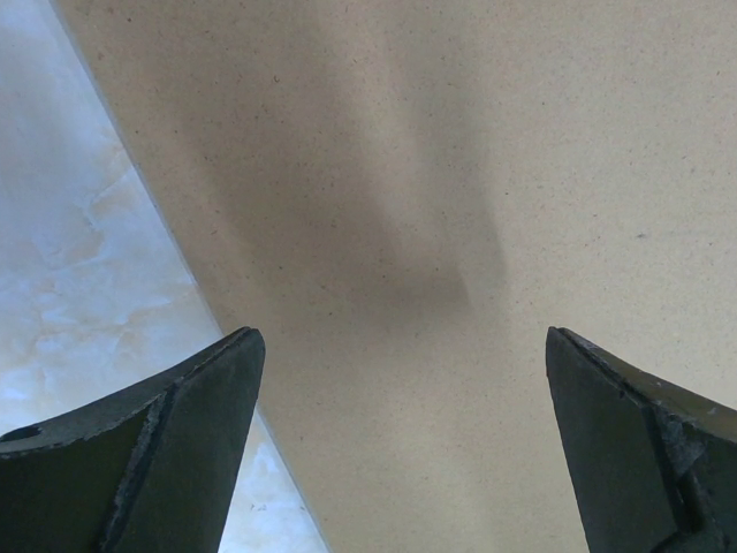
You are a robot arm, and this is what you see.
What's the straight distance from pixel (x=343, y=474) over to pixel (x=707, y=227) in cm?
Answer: Looks like 17 cm.
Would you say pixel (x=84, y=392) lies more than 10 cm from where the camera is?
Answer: yes
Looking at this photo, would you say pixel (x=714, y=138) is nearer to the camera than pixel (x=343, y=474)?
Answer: yes
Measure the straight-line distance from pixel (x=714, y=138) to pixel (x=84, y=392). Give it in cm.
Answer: It's about 24 cm.
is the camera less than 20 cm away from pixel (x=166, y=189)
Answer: yes
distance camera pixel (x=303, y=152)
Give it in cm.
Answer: It's roughly 15 cm from the lens.
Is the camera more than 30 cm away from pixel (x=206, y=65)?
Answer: no
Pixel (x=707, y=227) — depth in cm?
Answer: Roughly 18 cm from the viewpoint.
